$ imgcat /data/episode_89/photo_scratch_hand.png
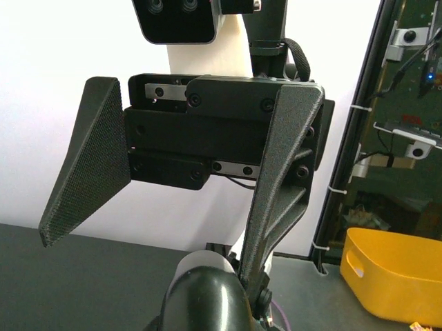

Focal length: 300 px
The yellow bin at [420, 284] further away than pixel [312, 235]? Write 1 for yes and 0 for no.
0
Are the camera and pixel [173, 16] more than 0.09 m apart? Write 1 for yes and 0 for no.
1
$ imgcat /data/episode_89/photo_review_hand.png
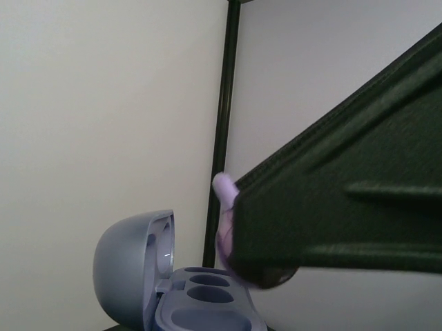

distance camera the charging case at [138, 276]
0.07 m
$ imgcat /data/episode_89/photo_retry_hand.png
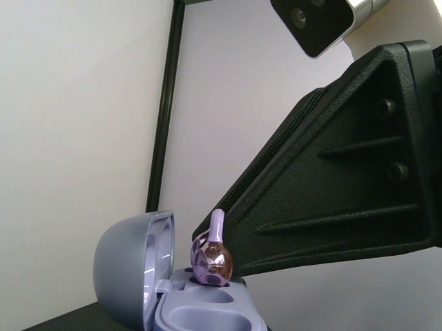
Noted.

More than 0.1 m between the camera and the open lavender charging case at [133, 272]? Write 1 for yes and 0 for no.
0
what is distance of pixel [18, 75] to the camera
0.56 m
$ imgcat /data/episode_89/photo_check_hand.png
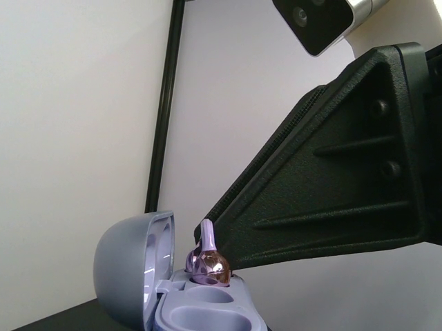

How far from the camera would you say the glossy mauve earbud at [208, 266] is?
0.09 m
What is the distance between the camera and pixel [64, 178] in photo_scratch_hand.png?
0.14 m
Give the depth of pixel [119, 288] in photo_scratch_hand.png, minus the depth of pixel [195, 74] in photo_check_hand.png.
-0.32 m
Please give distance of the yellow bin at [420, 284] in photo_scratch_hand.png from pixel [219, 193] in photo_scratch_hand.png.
0.45 m
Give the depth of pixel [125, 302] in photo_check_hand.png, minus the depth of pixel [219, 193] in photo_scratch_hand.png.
-0.69 m
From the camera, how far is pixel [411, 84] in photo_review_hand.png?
0.06 m
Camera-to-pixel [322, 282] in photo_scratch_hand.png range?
0.72 m
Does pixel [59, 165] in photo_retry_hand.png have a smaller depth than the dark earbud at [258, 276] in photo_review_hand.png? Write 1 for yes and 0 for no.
0
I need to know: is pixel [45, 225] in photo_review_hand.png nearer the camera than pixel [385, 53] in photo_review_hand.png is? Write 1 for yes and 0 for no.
1
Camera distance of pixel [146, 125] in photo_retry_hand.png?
0.88 m
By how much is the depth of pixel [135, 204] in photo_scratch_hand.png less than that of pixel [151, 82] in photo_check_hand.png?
0.14 m
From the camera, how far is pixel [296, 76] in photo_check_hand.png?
0.76 m
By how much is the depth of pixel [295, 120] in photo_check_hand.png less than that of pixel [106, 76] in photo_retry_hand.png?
0.63 m
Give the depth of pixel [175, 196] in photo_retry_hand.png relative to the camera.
0.91 m
